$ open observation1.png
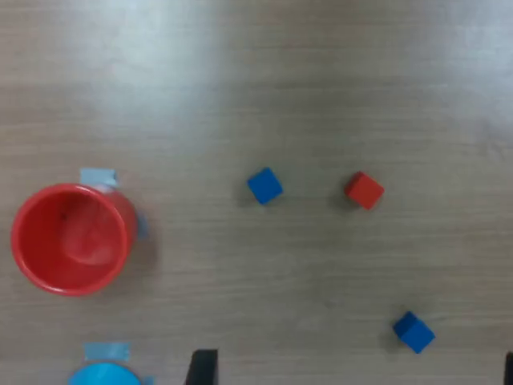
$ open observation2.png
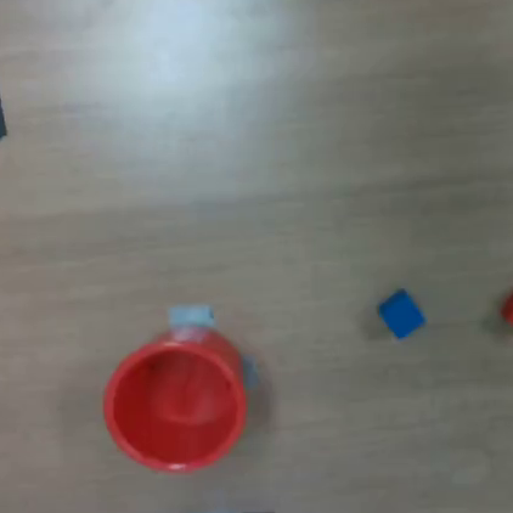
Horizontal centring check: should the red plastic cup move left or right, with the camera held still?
right
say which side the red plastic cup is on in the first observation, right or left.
left
